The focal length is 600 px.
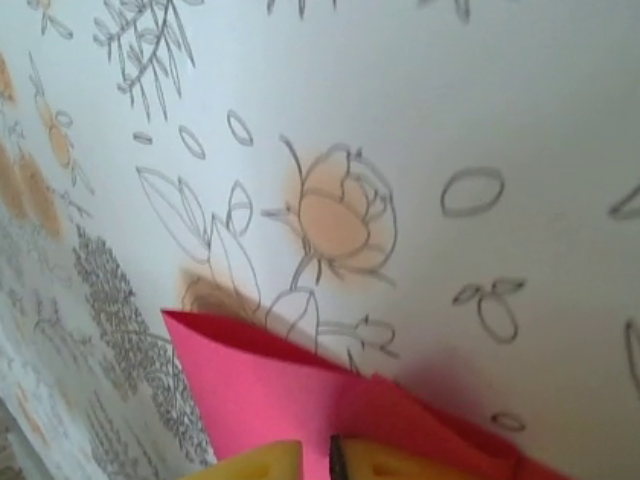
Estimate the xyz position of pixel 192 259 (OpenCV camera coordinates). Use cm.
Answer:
(-2.5, 0.4, 11.7)

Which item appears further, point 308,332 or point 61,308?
point 61,308

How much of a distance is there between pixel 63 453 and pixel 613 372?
406 millimetres

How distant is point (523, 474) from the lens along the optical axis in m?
0.070

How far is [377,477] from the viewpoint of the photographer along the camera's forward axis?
0.247ft

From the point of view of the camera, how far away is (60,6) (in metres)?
0.119

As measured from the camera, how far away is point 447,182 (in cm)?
6.2

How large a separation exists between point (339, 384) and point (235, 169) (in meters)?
0.036

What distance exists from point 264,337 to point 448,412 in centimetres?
3.9

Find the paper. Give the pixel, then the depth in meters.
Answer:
(267,383), 0.101 meters

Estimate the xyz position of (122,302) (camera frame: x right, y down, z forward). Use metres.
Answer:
(-0.054, 0.017, 0.162)

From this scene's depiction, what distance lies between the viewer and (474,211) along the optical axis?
60 mm

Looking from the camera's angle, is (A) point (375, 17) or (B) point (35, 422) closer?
(A) point (375, 17)

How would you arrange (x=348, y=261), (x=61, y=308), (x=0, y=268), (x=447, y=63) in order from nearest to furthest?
(x=447, y=63) < (x=348, y=261) < (x=61, y=308) < (x=0, y=268)

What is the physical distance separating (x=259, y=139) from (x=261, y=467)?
0.045 m

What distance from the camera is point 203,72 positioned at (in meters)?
0.089

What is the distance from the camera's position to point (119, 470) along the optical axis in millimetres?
259

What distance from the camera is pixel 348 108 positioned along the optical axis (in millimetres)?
68
